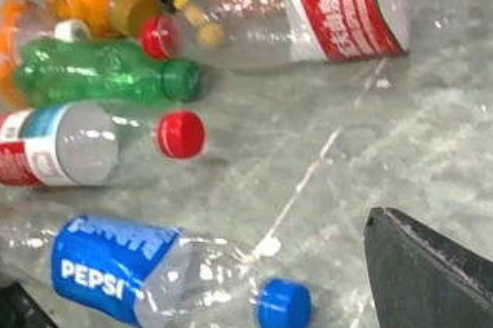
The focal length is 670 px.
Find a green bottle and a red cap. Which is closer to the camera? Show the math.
Green bottle: pixel (88, 70), depth ≈ 52.1 cm
Red cap: pixel (179, 136), depth ≈ 43.9 cm
Compare the depths: 43.9 < 52.1
Closer: red cap
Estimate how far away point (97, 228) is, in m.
0.43
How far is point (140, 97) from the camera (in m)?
0.51
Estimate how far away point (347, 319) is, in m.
0.36
